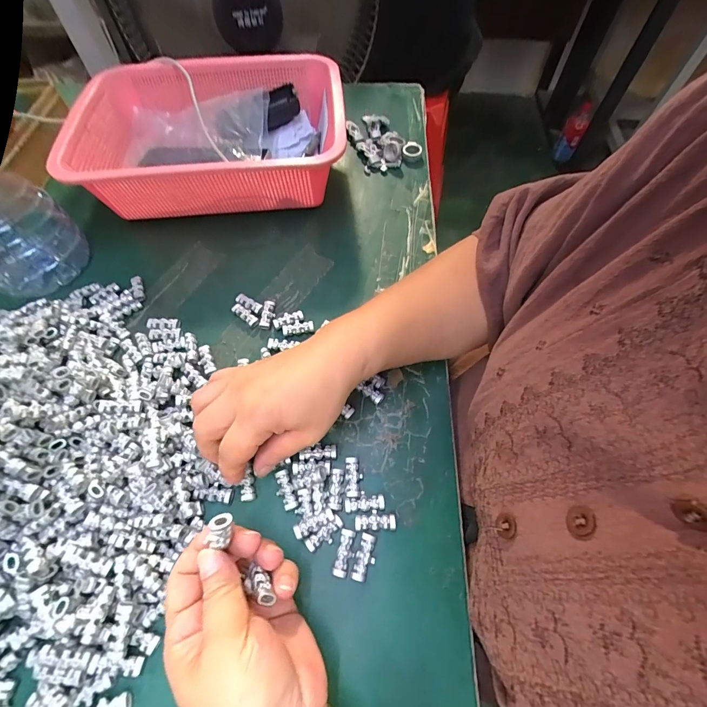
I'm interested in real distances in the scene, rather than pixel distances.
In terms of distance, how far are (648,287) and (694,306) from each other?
0.064ft

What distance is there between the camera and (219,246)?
406 mm

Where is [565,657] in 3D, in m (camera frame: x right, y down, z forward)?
(0.089, 0.127, 0.151)

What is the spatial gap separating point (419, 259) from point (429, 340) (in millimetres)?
145

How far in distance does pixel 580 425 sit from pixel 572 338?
46mm

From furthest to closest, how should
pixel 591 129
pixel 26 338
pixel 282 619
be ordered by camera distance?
1. pixel 591 129
2. pixel 26 338
3. pixel 282 619

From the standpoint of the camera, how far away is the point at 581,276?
0.684ft

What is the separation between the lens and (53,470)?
266 millimetres

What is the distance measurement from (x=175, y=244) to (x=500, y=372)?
37.3 cm

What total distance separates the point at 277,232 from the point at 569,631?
414 mm

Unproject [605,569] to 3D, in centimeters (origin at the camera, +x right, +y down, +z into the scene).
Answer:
(10.5, 9.0, 15.0)

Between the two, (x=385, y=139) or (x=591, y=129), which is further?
(x=591, y=129)

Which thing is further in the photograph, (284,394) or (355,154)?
(355,154)

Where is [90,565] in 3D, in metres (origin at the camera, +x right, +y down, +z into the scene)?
(-0.176, 0.141, 0.241)

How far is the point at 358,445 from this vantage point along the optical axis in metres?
0.30

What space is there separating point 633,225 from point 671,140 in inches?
1.59

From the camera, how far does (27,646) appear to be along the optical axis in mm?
233

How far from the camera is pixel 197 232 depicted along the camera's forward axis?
0.42 meters

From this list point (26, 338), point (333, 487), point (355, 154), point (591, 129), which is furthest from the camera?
point (591, 129)

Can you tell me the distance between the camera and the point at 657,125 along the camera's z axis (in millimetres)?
181

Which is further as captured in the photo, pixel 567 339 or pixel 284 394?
pixel 284 394

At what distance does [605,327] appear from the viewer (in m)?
0.18

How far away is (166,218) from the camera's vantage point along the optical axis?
425 mm
